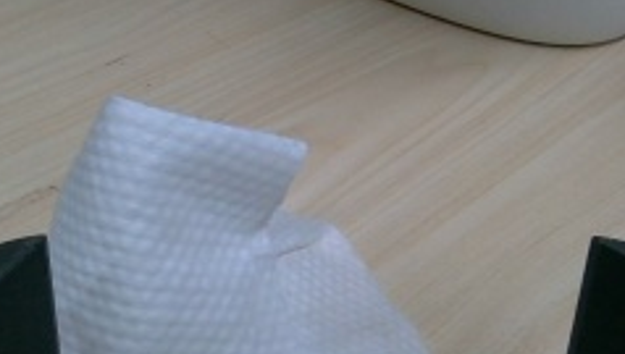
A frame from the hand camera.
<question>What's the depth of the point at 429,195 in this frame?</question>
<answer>20.3 cm</answer>
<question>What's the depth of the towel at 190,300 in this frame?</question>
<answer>12.1 cm</answer>
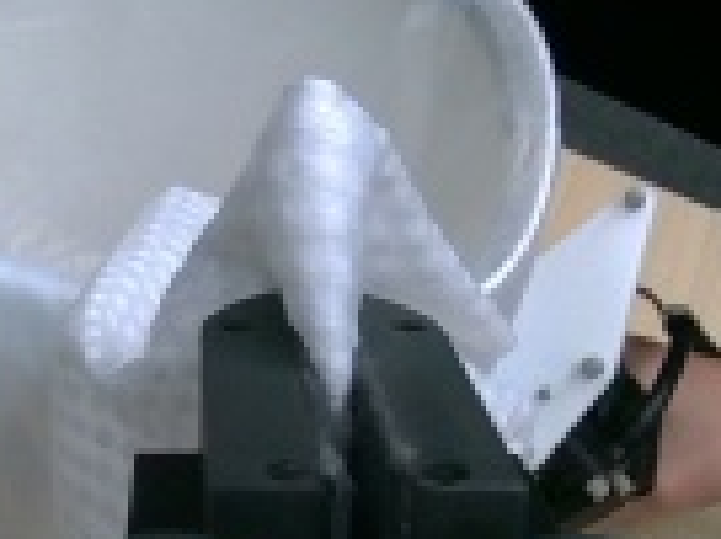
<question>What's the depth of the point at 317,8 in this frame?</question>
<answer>36.0 cm</answer>
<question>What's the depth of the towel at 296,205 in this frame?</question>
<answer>12.0 cm</answer>
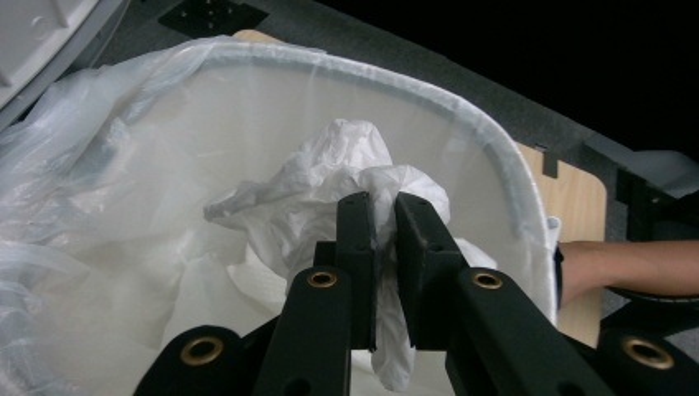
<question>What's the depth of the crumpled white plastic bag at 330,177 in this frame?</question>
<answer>12.7 cm</answer>
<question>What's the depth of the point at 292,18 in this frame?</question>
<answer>161.9 cm</answer>
